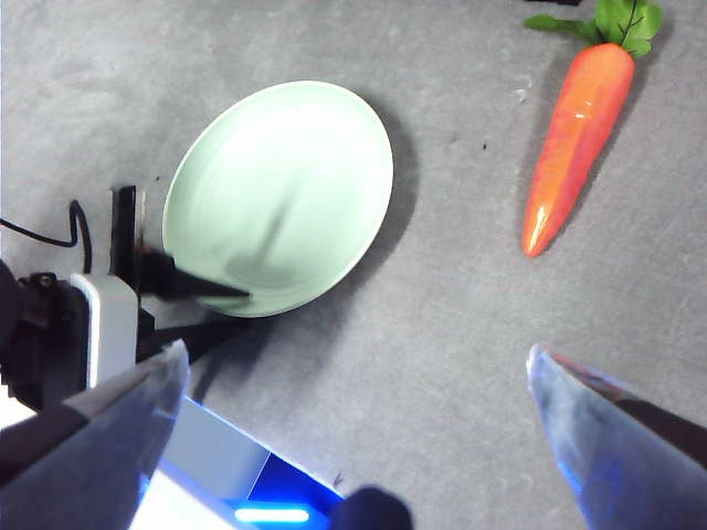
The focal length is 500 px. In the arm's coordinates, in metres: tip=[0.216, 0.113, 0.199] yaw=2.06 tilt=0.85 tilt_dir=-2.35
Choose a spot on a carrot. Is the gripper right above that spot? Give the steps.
Carrot: pixel (600, 76)
Spot straight below the gripper: (461, 434)
Error right in the image: about 0.105 m
Error up in the image: about 0.200 m
Image right, in the arm's axes = (cos(yaw), sin(yaw)) = (cos(2.06), sin(2.06)) = (-0.470, 0.883)
Image up, in the arm's axes = (-sin(yaw), cos(yaw)) = (-0.883, -0.470)
Move = error right * image right + error up * image up = 0.105 * (-0.470, 0.883) + 0.200 * (-0.883, -0.470) = (-0.226, -0.001) m
Target = tip + move = (0.216, 0.113) + (-0.226, -0.001) = (-0.010, 0.112) m
Distance to move = sqrt((-0.226)^2 + (-0.001)^2) = 0.226 m
Lined up (within 0.02 m)? 0.226 >= 0.02, so no
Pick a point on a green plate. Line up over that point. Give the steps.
Green plate: pixel (278, 198)
Spot straight below the gripper: (461, 434)
Error right in the image: about -0.135 m
Error up in the image: about 0.187 m
Image right, in the arm's axes = (cos(yaw), sin(yaw)) = (cos(2.06), sin(2.06)) = (-0.470, 0.883)
Image up, in the arm's axes = (-sin(yaw), cos(yaw)) = (-0.883, -0.470)
Move = error right * image right + error up * image up = -0.135 * (-0.470, 0.883) + 0.187 * (-0.883, -0.470) = (-0.102, -0.207) m
Target = tip + move = (0.216, 0.113) + (-0.102, -0.207) = (0.114, -0.094) m
Distance to move = sqrt((-0.102)^2 + (-0.207)^2) = 0.231 m
Lined up before moving (within 0.02 m)? 0.231 >= 0.02, so no
